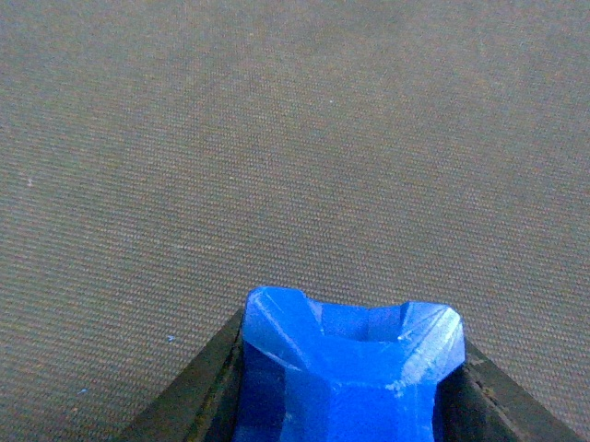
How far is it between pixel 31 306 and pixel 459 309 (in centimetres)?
16.6

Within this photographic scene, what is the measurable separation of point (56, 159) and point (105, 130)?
1.01 inches

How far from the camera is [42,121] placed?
7.02 inches

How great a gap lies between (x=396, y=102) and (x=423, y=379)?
16.0 centimetres

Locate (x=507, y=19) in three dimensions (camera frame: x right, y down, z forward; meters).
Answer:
(0.128, -0.130, 0.229)

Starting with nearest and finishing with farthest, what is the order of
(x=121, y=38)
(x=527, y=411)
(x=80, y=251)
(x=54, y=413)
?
(x=527, y=411)
(x=54, y=413)
(x=80, y=251)
(x=121, y=38)

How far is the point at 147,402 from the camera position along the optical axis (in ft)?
0.414

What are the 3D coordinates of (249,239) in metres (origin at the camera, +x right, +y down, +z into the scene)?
(-0.022, 0.005, 0.155)

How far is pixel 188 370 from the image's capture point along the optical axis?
0.073 meters

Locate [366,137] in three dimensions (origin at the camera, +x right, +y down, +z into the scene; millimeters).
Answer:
(32, -45, 182)

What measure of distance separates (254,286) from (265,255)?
1.6cm

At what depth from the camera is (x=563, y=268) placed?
0.158 metres

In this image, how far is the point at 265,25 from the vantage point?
0.713 feet

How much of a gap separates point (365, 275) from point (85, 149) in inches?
5.55

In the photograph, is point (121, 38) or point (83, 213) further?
point (121, 38)

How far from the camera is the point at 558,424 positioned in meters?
0.062

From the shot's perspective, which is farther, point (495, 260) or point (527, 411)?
point (495, 260)

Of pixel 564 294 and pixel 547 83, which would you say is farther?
pixel 547 83

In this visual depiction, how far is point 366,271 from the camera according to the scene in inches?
5.92

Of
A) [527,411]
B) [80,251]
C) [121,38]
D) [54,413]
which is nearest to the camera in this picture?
[527,411]

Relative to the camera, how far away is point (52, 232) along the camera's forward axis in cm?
15.4

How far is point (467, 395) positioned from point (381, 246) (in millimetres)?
88

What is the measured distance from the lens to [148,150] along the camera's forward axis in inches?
6.85
